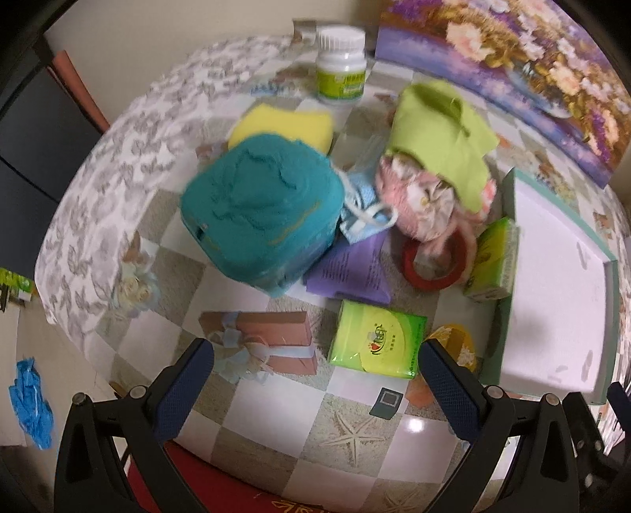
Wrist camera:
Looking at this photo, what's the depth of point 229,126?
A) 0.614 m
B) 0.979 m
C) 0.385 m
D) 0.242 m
D
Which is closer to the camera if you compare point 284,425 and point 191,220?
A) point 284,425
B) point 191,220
B
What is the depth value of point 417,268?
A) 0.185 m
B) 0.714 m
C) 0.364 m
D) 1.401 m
A
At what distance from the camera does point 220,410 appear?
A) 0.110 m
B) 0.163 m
B
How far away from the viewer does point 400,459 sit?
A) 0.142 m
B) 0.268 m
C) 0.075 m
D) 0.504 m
A
